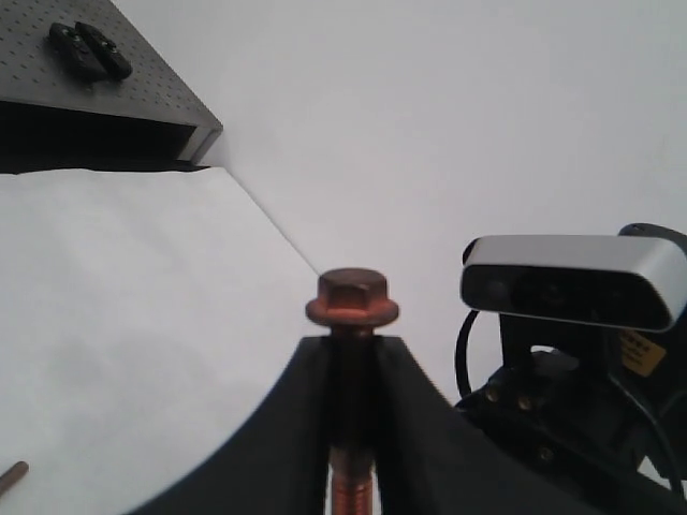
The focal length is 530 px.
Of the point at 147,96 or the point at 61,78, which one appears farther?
the point at 147,96

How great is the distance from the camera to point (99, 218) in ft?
2.00

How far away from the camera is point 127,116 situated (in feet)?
2.30

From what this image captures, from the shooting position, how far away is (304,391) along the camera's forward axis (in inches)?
3.56

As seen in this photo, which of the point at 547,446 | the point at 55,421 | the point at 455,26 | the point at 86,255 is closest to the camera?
the point at 547,446

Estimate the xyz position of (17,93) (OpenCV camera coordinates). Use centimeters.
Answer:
(-34.7, -14.9, 56.8)

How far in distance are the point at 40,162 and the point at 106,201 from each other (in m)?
0.08

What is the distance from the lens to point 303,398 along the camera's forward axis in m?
0.09

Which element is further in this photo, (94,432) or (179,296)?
(179,296)

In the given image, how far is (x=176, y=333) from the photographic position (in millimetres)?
564

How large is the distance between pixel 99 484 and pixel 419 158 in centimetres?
55.3

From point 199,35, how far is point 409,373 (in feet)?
2.97

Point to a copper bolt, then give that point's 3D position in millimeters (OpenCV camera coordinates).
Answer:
(354,300), at (2, 14, 108)

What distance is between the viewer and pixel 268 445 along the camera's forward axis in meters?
0.07

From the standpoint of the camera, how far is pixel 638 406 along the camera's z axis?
0.17 meters

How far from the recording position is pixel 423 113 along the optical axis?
0.75 m

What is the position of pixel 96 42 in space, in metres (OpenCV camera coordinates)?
(-0.335, -0.260, 0.724)
